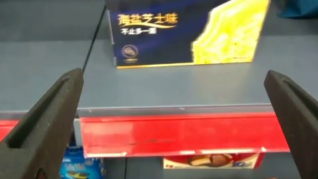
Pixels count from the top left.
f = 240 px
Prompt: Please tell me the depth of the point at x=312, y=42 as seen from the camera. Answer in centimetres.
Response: I'd estimate 32.2cm.

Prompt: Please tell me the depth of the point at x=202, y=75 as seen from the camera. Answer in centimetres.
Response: I'd estimate 27.0cm.

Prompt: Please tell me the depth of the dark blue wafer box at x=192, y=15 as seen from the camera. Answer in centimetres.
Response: I'd estimate 24.4cm.

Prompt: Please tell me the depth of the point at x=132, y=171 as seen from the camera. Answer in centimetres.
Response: I'd estimate 61.7cm.

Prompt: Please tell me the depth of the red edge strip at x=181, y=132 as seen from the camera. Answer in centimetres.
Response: I'd estimate 23.5cm.

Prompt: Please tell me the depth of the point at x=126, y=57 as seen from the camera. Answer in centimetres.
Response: I'd estimate 27.3cm.

